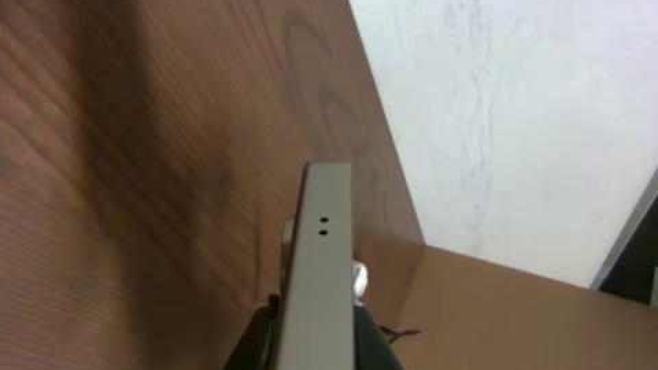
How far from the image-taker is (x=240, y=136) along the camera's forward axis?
0.394 meters

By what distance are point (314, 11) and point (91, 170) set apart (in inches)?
11.07

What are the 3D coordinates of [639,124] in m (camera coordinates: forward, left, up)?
(0.516, -0.360, 0.071)

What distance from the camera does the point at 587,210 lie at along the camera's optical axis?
709 millimetres

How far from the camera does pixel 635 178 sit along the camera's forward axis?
1.973 ft

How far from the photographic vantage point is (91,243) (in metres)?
0.285

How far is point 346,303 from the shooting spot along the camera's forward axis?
0.083 metres

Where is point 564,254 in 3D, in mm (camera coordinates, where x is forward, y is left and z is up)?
(867, -454, -134)

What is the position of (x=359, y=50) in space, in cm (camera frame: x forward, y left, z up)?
(56.5, -3.9, 17.2)

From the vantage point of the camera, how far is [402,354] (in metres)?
0.992

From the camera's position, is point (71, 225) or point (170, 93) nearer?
point (71, 225)

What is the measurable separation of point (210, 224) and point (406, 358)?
0.739 metres

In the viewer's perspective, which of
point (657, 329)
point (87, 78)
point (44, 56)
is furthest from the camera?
point (657, 329)

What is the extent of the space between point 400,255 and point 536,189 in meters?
0.328

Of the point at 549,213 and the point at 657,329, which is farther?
the point at 657,329

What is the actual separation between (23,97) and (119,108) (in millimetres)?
59

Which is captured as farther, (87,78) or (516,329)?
(516,329)

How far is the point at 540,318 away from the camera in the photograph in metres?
0.939

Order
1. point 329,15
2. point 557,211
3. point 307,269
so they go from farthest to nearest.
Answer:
point 557,211, point 329,15, point 307,269

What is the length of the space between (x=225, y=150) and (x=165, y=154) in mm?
66

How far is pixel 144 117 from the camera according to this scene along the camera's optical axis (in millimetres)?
300

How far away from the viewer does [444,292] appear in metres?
1.027

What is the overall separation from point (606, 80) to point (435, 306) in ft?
2.187
